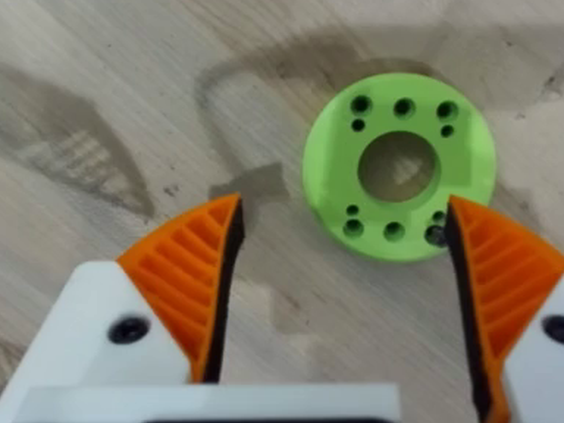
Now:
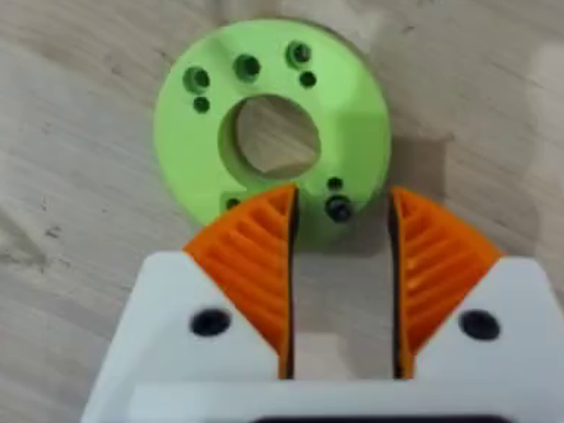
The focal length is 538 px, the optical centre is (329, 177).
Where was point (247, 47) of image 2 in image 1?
[411, 94]
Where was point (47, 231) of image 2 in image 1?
[166, 188]
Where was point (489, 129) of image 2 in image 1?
[554, 208]
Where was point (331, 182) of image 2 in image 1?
[436, 214]
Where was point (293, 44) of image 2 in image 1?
[445, 102]
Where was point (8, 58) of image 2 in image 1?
[196, 37]
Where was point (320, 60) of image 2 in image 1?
[461, 120]
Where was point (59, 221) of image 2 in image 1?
[181, 182]
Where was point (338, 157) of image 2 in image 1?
[448, 197]
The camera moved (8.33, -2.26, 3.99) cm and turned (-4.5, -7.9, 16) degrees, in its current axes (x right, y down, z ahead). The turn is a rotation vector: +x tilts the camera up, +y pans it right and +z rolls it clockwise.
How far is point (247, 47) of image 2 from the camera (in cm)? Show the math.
Same point in image 1: (411, 94)
Lens distortion: small
Without the rotation = (411, 94) rotated by (4.5, 7.9, -16) degrees = (456, 17)
Parallax in x = 456 - 247 = 209 px
Pixels from centre = 456 - 329 = 127 px
Depth = (focal length * move right - pixels from centre * move ahead) / parallax = (538 * 8.33 - 127 * 3.99) / 209 = (4481.54 - 506.73) / 209 = 3974.81 / 209 = 19.0 cm
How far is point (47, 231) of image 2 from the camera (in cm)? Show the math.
Same point in image 1: (166, 188)
Lens distortion: small
Without the rotation = (166, 188) rotated by (4.5, 7.9, -16) degrees = (247, 180)
Parallax in x = 247 - 47 = 200 px
Pixels from centre = 247 - 329 = -82 px
Depth = (focal length * move right - pixels from centre * move ahead) / parallax = (538 * 8.33 - (-82) * 3.99) / 200 = (4481.54 - (-327.18)) / 200 = 4808.72 / 200 = 24.0 cm
